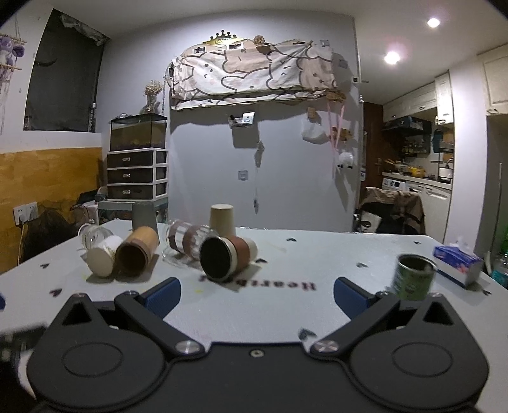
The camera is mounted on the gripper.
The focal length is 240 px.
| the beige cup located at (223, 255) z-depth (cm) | 42.0 |
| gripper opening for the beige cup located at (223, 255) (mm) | 73 |
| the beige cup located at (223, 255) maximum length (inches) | 4.3 |
